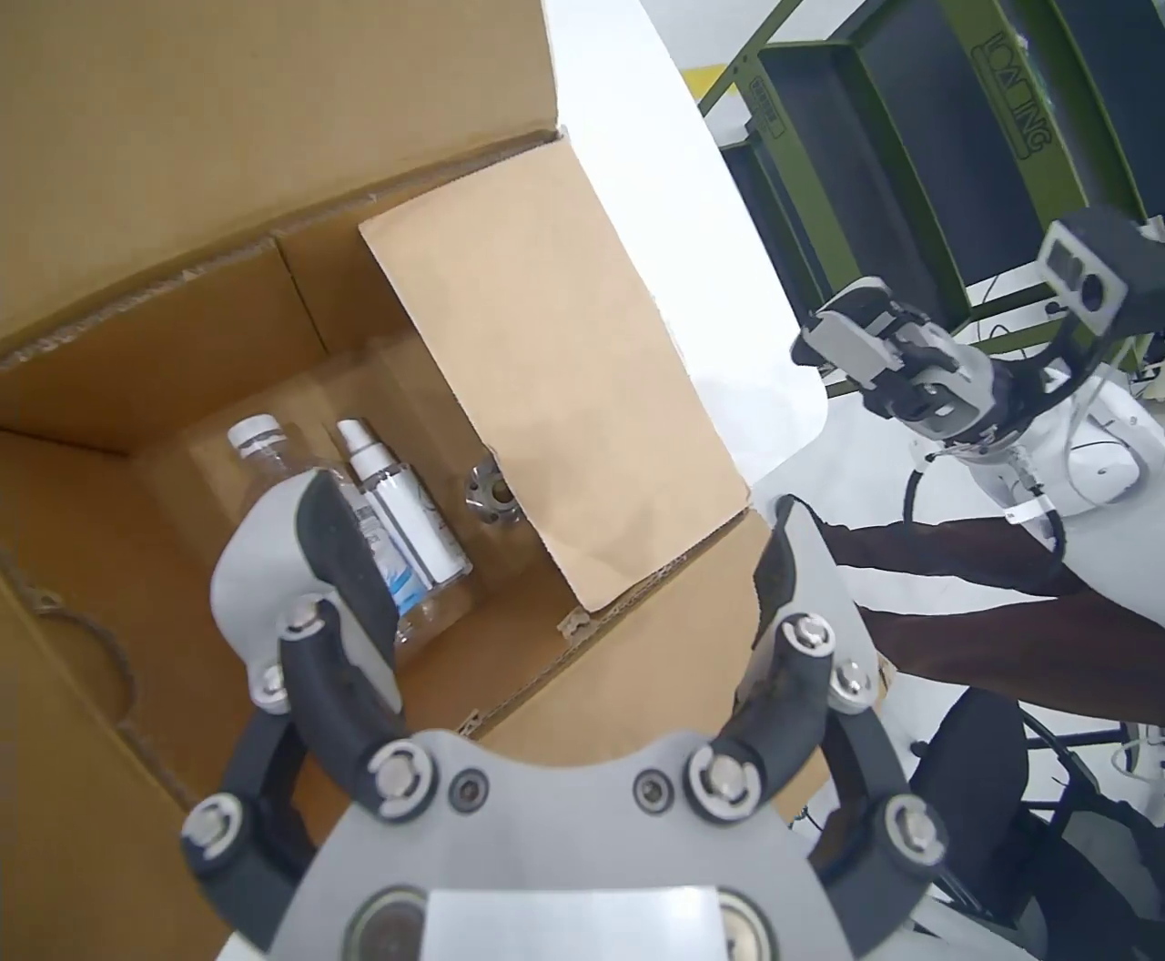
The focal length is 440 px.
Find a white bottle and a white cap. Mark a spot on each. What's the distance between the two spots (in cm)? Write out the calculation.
White bottle: pixel (390, 485), depth ≈ 30.5 cm
White cap: pixel (248, 429), depth ≈ 28.6 cm
Gap across the image ≈ 9.7 cm
Depth gap = 30.5 - 28.6 = 1.9 cm
Straight-line distance = √(gap across the image² + depth gap²) = √(9.7² + 1.9²) = 9.9 cm
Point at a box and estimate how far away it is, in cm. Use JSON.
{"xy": [313, 218], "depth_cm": 18.6}
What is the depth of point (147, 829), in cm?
14.4
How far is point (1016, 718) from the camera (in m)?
0.987
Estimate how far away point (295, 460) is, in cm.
31.3
